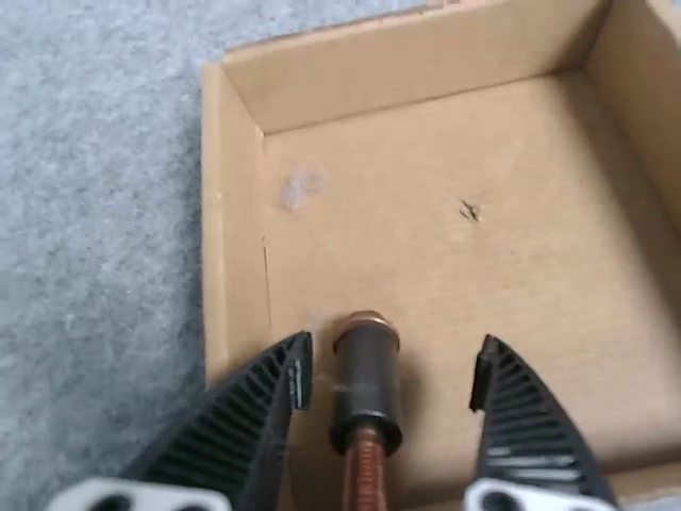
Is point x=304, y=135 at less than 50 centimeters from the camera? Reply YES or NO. YES
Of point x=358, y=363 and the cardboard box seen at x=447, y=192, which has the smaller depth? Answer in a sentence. Of the cardboard box seen at x=447, y=192 and point x=358, y=363, the one nearer the lens is point x=358, y=363.
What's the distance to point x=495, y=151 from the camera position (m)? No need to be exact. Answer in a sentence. Seen from the camera, point x=495, y=151 lies at a depth of 0.19 meters.
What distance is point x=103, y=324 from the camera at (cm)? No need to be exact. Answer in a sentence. The camera is separated from point x=103, y=324 by 17 centimeters.
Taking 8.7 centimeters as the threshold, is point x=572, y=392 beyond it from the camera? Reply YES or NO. YES
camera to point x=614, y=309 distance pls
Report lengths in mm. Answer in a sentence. The camera is separated from point x=614, y=309 by 152 millimeters.
